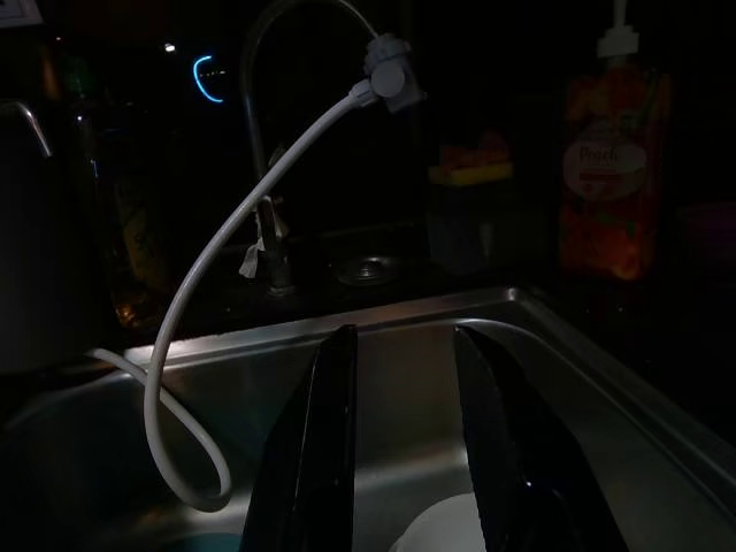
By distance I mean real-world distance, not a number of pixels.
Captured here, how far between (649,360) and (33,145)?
0.528m

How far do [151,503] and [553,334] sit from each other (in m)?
0.452

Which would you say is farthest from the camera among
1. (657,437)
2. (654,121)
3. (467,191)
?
(467,191)

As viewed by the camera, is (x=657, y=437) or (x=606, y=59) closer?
(x=657, y=437)

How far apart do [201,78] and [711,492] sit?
0.557 metres

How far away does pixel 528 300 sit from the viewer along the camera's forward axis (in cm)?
49.8

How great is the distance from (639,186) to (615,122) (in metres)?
0.064

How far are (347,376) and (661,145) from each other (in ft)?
1.490

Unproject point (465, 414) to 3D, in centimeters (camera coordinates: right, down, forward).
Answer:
(2.1, 3.1, 9.8)

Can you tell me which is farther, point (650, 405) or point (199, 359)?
point (199, 359)

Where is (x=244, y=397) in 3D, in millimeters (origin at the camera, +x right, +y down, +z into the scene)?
(-127, 138, 490)

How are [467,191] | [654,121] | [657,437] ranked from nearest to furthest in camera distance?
[657,437]
[654,121]
[467,191]

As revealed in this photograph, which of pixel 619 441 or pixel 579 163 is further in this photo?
pixel 579 163

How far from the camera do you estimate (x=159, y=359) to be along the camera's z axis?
0.358 meters

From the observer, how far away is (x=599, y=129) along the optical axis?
43.2 cm

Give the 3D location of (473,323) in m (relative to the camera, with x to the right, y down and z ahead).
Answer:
(0.117, 0.061, 0.497)

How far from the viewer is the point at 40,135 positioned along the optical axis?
1.019 feet

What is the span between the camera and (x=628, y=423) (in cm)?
32.8

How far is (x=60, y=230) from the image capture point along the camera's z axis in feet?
1.400

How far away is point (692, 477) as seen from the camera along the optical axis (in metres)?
0.272

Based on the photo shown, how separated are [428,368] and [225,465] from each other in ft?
0.742

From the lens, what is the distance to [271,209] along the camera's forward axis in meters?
0.484

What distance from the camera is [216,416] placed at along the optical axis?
0.489 m
